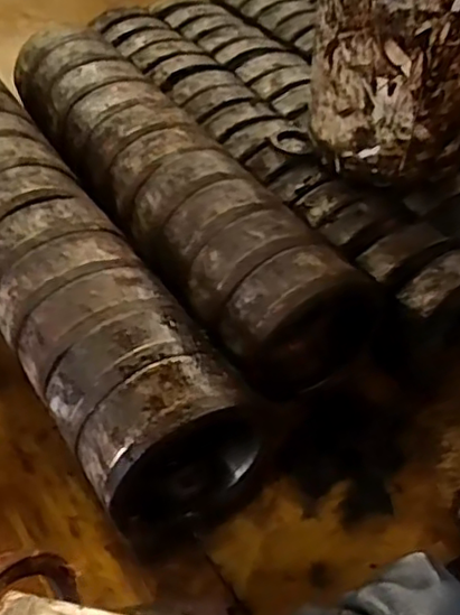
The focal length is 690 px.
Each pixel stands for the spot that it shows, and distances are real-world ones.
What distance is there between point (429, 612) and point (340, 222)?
2.696ft

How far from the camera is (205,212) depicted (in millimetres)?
1017

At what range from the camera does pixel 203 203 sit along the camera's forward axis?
1.027 metres

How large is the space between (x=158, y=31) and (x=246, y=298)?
84.2 centimetres

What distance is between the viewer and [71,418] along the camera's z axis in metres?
0.815

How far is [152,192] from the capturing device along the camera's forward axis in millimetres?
1073

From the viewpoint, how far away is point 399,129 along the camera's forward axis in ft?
3.411

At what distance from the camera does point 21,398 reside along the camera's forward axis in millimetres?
1059

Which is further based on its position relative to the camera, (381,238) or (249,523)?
(381,238)

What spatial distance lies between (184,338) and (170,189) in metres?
0.303

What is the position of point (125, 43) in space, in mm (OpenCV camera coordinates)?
(-220, -557, 1481)

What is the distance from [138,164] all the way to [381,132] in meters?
0.383

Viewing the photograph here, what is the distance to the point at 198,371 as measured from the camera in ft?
2.658

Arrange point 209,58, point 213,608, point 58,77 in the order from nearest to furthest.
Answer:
1. point 213,608
2. point 58,77
3. point 209,58

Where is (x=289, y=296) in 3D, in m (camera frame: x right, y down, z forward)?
(0.077, -0.014, 0.887)

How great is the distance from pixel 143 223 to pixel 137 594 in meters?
0.543

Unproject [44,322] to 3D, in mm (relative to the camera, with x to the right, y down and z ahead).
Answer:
(-239, 19, 886)

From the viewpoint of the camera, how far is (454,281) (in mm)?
968

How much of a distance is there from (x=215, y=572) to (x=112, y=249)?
0.459m

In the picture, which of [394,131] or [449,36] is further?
[394,131]

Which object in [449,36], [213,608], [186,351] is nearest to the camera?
[213,608]

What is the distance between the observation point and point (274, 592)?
0.865 metres

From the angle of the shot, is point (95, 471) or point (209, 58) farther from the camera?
point (209, 58)
